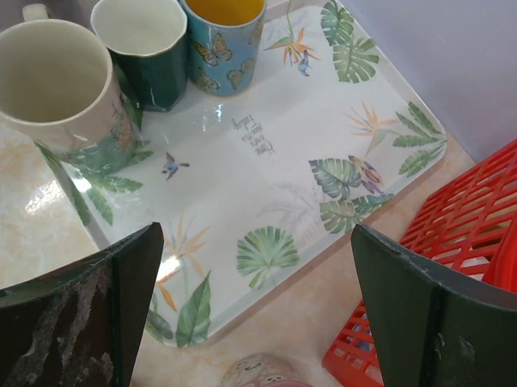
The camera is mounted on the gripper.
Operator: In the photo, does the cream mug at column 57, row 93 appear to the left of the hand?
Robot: yep
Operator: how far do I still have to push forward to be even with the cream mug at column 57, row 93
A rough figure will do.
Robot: roughly 7 in
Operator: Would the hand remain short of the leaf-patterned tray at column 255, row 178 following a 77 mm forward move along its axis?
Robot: yep
